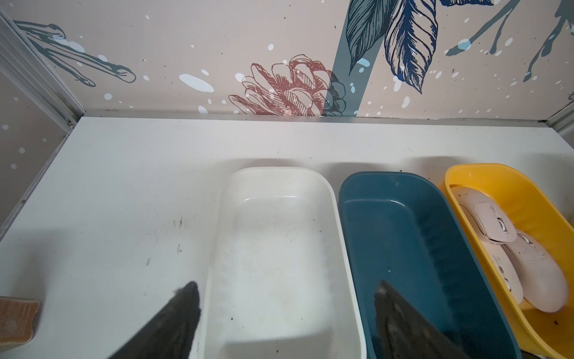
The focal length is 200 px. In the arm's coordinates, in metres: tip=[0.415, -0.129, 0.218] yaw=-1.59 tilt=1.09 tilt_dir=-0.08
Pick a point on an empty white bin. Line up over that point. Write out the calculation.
Empty white bin: pixel (279, 180)
Going straight down, the gripper lands at: (268, 314)
Offset right in the picture: about 0.008 m
Offset up in the picture: about 0.164 m
Picture right, in the arm's axes = (cos(yaw), sin(yaw)) = (cos(-1.59), sin(-1.59)) = (-0.019, -1.000)
Picture up, in the arm's axes = (-sin(yaw), cos(yaw)) = (1.000, -0.019)
Move = offset right * picture right + offset up * picture up = 0.008 * (-0.019, -1.000) + 0.164 * (1.000, -0.019) = (0.164, -0.011) m
Target = tip + move = (0.415, -0.129) + (0.164, -0.011) = (0.579, -0.140) m
Distance to move = sqrt(0.164^2 + (-0.011)^2) = 0.164 m
Lined up before moving (within 0.02 m)? 0.164 >= 0.02, so no
